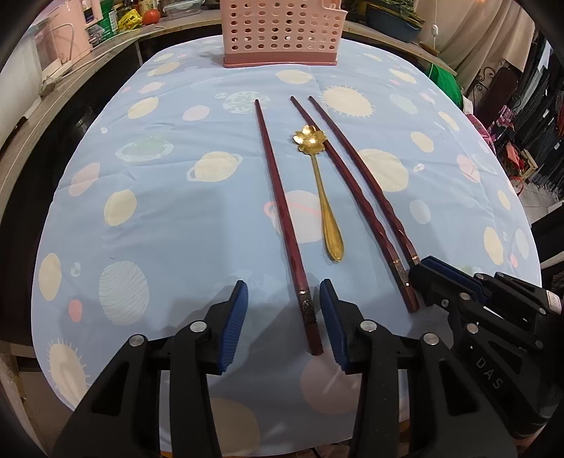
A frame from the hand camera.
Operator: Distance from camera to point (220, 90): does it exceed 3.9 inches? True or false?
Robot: True.
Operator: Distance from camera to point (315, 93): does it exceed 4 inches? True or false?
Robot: True.
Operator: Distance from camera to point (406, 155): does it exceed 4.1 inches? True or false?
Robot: True.
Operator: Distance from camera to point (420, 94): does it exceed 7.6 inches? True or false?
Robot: True.
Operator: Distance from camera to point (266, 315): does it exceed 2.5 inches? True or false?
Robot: True.
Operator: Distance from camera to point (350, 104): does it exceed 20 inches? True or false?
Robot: False.
